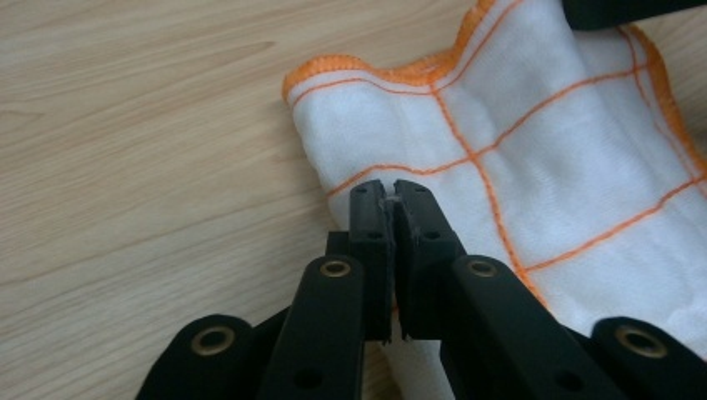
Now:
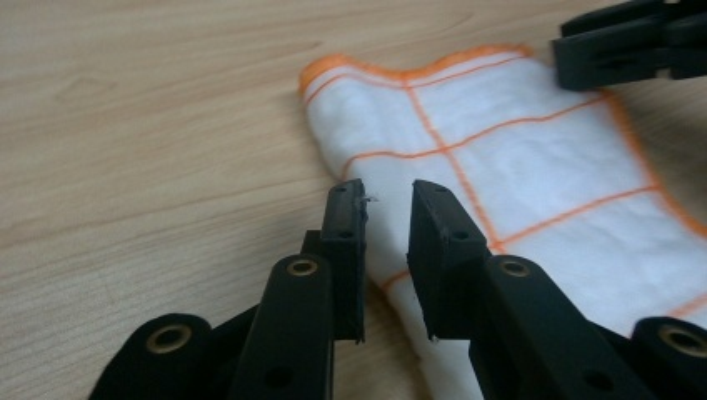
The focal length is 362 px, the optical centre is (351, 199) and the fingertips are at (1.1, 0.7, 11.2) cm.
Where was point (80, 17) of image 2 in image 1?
[2, 39]
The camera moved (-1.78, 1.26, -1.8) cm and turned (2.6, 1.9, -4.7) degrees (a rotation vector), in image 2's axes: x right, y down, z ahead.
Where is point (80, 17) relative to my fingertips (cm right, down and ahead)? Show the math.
Same point in image 1: (2, 39)
Lens distortion: small
Corrected for the turn = (2, 39) rotated by (-2.6, -1.9, 4.7) degrees = (0, 25)
Shift in x = 0 - 80 = -80 px
Pixels from centre = 0 - 351 = -351 px
Depth = (focal length * move right - pixels from centre * move ahead) / shift = (362 * (-1.78) - (-351) * (-1.8)) / (-80) = (-644.36 - 631.8) / (-80) = -1276.16 / (-80) = 16.0 cm
Right of the camera = (x - centre x) * depth / focal length = (80 - 351) * 16.0 / 362 = -12.0 cm
Down from the camera = (y - centre y) * depth / focal length = (17 - 199) * 16.0 / 362 = -8.0 cm
Offset = (right, down, depth) - fingertips = (-12.0, -8.0, 16.0) - (1.1, 0.7, 11.2) = (-13.1, -8.7, 4.8) cm
Is that point where the fingertips would close? no
